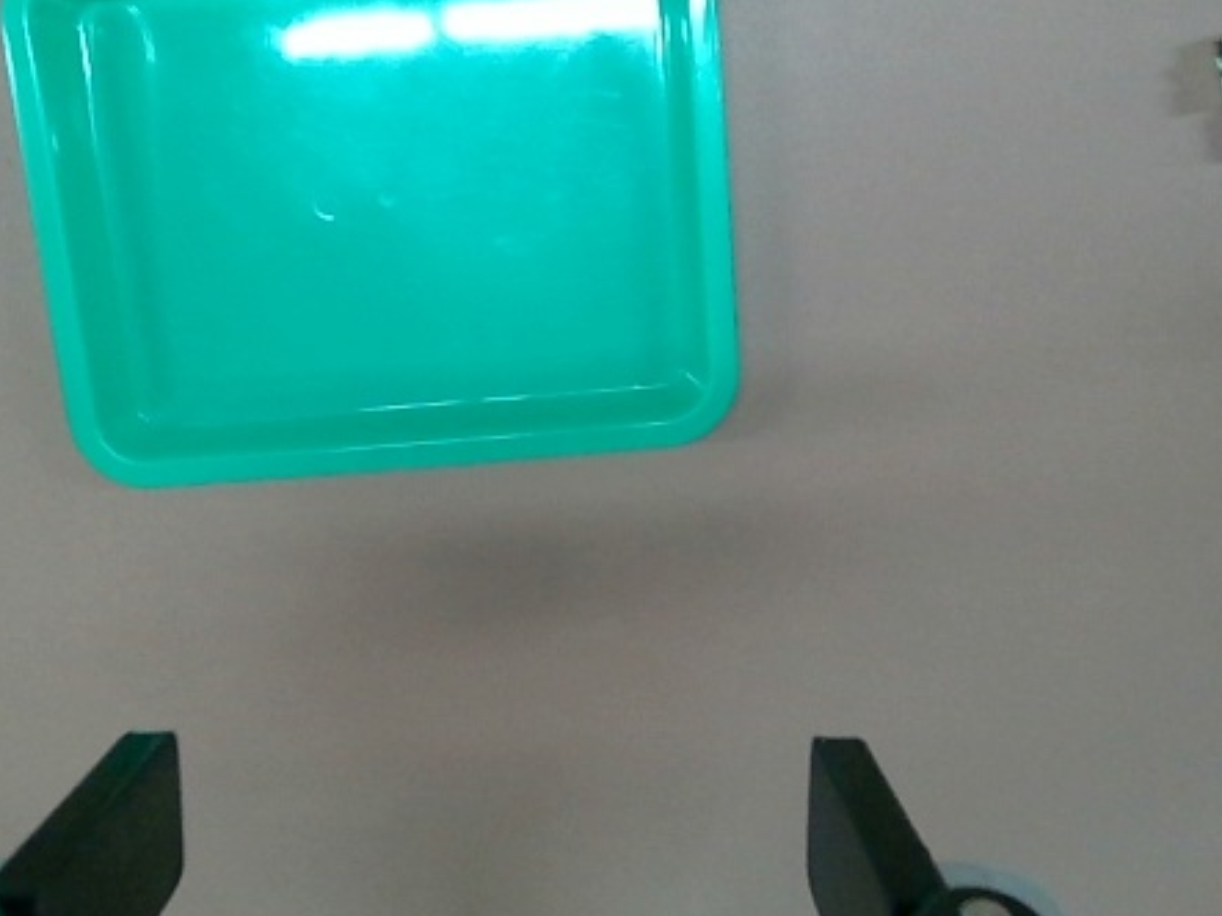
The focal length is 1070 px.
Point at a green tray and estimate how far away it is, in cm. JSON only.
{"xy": [376, 172], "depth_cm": 53.0}
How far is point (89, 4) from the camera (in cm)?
51.2
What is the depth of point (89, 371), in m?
0.520
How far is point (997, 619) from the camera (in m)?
0.574
